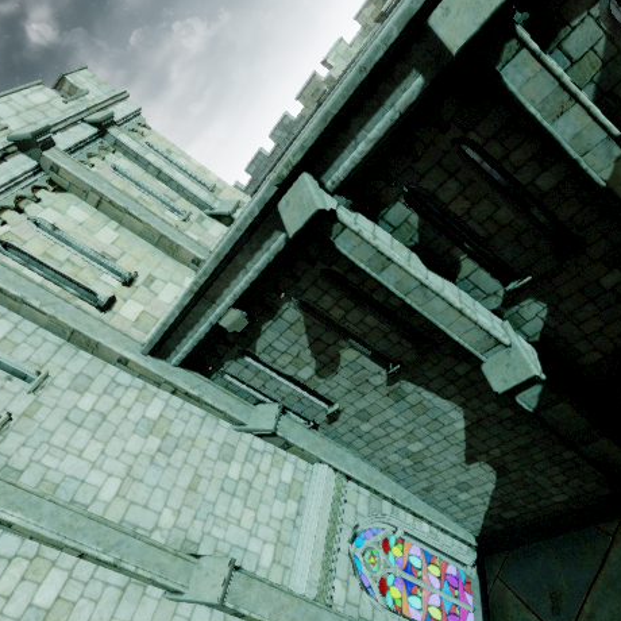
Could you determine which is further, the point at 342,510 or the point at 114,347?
the point at 342,510

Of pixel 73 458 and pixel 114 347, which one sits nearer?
pixel 73 458

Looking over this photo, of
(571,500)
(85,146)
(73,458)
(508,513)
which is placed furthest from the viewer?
(85,146)

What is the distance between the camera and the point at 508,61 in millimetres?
4481

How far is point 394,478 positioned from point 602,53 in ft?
32.9

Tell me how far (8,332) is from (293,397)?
19.0 ft

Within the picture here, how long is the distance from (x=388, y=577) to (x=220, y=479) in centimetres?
479

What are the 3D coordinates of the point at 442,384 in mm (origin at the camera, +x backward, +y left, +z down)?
(-8869, -2737, 1481)

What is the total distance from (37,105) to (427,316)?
475 inches

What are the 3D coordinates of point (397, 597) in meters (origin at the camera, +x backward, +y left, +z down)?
(-10.60, -2.08, 6.58)

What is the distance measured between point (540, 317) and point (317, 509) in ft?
20.5

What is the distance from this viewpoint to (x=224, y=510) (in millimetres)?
9227

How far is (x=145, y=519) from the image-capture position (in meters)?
8.47

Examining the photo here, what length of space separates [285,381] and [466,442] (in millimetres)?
4284

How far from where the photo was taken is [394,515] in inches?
442

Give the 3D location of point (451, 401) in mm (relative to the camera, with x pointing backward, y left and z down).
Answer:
(-9116, -3007, 1887)

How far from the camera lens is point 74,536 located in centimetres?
747

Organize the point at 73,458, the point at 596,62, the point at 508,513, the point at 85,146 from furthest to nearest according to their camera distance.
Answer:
the point at 85,146 → the point at 508,513 → the point at 73,458 → the point at 596,62

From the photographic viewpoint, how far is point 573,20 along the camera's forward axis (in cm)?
443

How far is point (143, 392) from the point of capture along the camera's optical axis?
9.75 meters

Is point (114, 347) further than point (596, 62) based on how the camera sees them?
Yes

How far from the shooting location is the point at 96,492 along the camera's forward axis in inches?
328

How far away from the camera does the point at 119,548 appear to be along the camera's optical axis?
25.3ft
